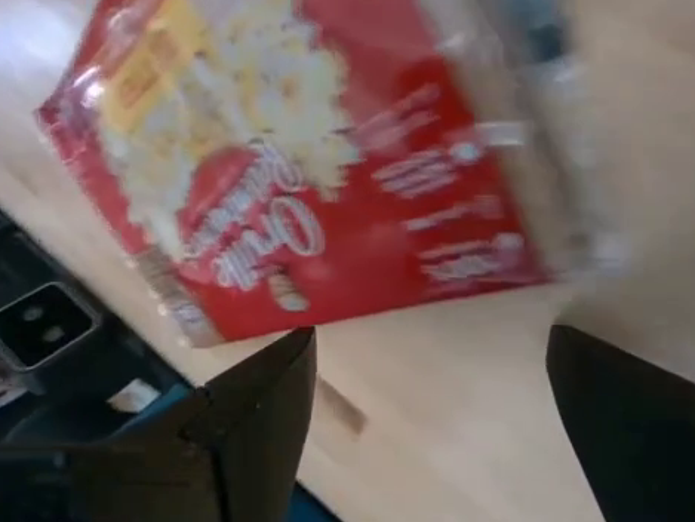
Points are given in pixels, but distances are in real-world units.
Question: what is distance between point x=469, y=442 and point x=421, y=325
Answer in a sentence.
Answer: A string stretched from point x=469, y=442 to point x=421, y=325 would measure 4.6 cm.

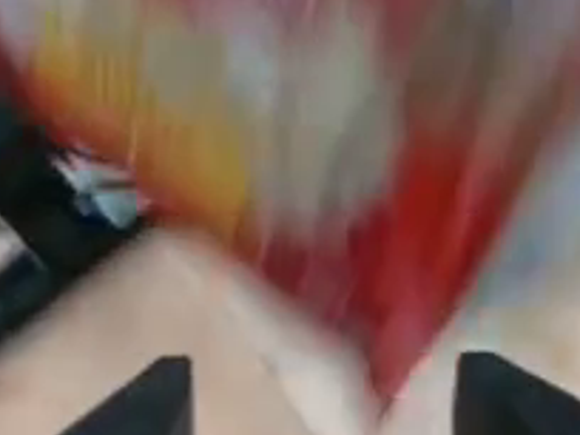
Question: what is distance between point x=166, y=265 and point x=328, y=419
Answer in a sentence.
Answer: A string stretched from point x=166, y=265 to point x=328, y=419 would measure 20.1 cm.

